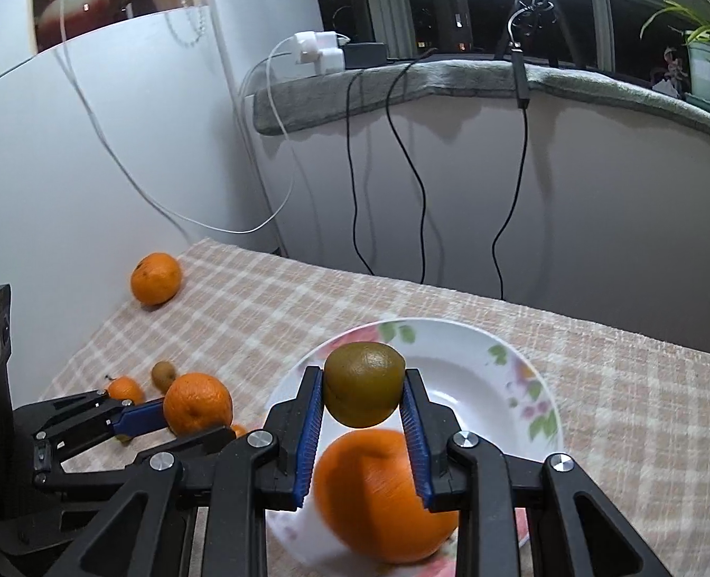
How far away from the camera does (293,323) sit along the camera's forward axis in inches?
11.45

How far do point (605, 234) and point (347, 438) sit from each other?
15.28 inches

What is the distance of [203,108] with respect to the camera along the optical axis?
1.396 feet

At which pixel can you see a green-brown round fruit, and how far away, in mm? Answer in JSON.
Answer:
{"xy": [364, 384], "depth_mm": 104}

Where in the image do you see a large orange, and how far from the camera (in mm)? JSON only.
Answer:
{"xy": [388, 501], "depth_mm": 108}

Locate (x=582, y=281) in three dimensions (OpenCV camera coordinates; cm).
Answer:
(31.5, -1.1, 37.2)

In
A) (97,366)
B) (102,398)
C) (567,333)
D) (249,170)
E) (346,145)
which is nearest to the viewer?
(102,398)

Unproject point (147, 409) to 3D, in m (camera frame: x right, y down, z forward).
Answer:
(-0.117, 0.068, 0.147)

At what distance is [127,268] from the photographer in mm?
384

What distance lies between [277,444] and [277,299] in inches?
10.04

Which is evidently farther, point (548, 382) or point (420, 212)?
point (420, 212)

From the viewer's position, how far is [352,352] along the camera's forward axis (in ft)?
0.37

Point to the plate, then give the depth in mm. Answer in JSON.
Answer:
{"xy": [483, 379], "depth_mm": 190}

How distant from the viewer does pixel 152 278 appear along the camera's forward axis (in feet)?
1.10

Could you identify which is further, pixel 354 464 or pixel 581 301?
pixel 581 301

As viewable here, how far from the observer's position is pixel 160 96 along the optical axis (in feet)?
1.16

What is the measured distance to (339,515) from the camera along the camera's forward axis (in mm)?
114

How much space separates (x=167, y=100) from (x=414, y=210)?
41.2cm

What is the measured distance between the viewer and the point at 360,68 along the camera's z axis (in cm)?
37.9

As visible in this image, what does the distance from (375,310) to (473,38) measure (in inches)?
42.56
